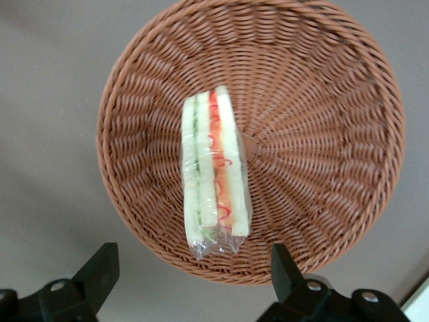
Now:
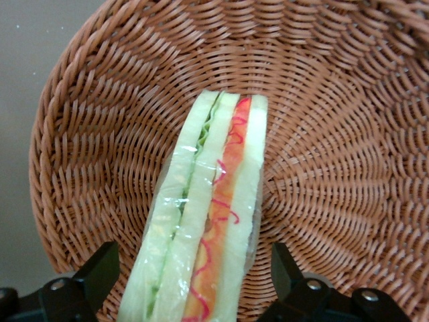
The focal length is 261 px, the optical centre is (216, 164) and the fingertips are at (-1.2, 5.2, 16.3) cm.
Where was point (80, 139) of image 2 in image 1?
[126, 160]
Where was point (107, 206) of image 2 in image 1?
[160, 198]
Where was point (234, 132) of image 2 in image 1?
[213, 115]
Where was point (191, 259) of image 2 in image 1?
[212, 191]
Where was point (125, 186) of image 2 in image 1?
[165, 180]
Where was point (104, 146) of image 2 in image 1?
[141, 160]
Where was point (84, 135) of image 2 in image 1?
[128, 157]
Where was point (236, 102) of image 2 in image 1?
[208, 96]
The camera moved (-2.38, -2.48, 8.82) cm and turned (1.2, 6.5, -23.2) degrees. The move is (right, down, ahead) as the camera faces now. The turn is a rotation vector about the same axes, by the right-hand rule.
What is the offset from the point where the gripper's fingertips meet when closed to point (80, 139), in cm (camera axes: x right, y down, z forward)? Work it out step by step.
Match in image 1: (126, 160)
Lens distortion: small
Corrected for the turn = (126, 160) rotated by (-1.2, -6.5, 23.2) degrees = (101, 122)
Parallax in x = 101 − 80 = 21 px
Pixels from centre = 101 − 216 = -115 px
Depth = (focal length × move right − pixels from centre × move ahead) / parallax = (261 × (-2.38) − (-115) × 8.82) / 21 = (-621.18 − (-1014.3)) / 21 = 393.12 / 21 = 18.7 cm
Right of the camera = (x − centre x) × depth / focal length = (80 − 216) × 18.7 / 261 = -9.7 cm
Down from the camera = (y − centre y) × depth / focal length = (139 − 164) × 18.7 / 261 = -1.8 cm
From the fingertips = (right, down, depth) − fingertips = (-9.7, -1.8, 18.7) − (-1.2, 5.2, 16.3) = (-8.5, -7.0, 2.4) cm
If I closed now, would that point be between the fingertips? no
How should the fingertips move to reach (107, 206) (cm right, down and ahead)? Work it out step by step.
Match in image 1: (160, 198)
Lens distortion: small
Corrected for the turn = (160, 198) rotated by (-1.2, -6.5, 23.2) degrees = (118, 173)
Parallax in y = 173 − 206 = -33 px
Pixels from centre = 173 − 164 = 9 px
Depth = (focal length × move down − pixels from centre × move ahead) / parallax = (261 × (-2.48) − 9 × 8.82) / (-33) = (-647.28 − 79.38) / (-33) = -726.66 / (-33) = 22.0 cm
Right of the camera = (x − centre x) × depth / focal length = (107 − 216) × 22.0 / 261 = -9.2 cm
Down from the camera = (y − centre y) × depth / focal length = (206 − 164) × 22.0 / 261 = 3.5 cm
From the fingertips = (right, down, depth) − fingertips = (-9.2, 3.5, 22.0) − (-1.2, 5.2, 16.3) = (-8.0, -1.7, 5.7) cm
If I closed now, would that point be between the fingertips? no
